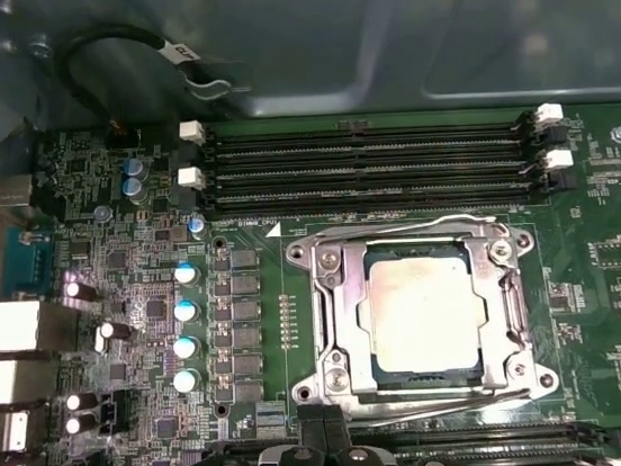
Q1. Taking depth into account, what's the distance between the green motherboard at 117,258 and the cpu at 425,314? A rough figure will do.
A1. Estimated: 13cm.

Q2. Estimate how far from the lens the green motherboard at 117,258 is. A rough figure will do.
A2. The green motherboard at 117,258 sits about 18cm away.

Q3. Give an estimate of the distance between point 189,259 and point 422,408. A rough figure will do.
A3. About 11cm apart.

